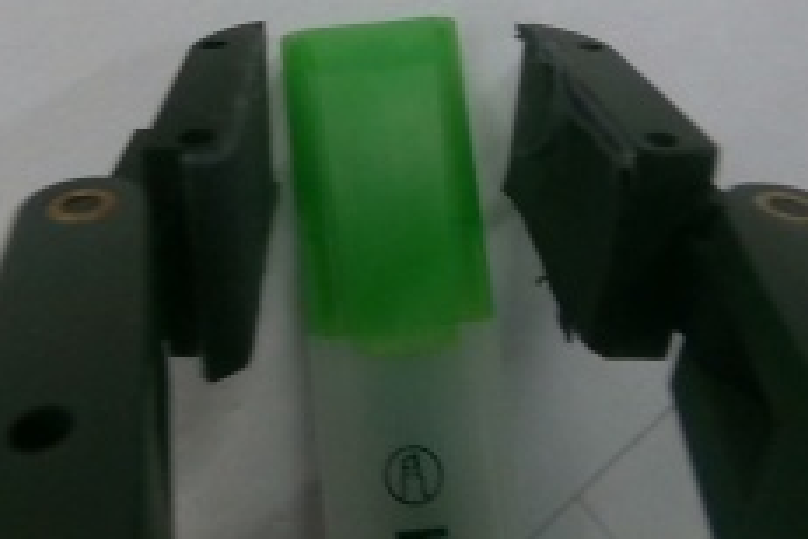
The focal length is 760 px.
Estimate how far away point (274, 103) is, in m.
0.104
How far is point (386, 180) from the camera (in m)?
0.094
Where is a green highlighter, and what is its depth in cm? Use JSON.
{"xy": [397, 288], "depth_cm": 9.3}
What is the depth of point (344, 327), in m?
0.093
